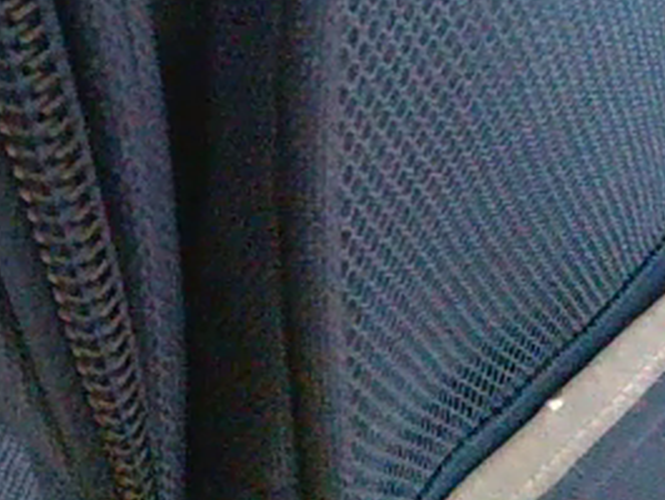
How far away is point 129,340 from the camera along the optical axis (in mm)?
81

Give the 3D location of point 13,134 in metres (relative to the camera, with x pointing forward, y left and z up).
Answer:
(0.069, 0.023, 0.008)

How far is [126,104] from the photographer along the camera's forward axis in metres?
0.074

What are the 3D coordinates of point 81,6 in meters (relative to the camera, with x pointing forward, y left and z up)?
(0.069, 0.018, 0.018)

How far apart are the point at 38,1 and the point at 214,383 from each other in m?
0.046

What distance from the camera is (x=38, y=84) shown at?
69mm

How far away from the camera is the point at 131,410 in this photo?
8.3 centimetres

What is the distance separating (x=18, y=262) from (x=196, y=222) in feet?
0.079

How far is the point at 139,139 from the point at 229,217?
0.020 metres

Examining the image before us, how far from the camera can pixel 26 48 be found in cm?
6.7

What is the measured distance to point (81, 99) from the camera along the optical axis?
0.073 meters

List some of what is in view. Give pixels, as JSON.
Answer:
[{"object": "mesh pocket", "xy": [578, 31]}]

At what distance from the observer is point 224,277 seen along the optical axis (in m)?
0.096

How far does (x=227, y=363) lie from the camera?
0.325ft
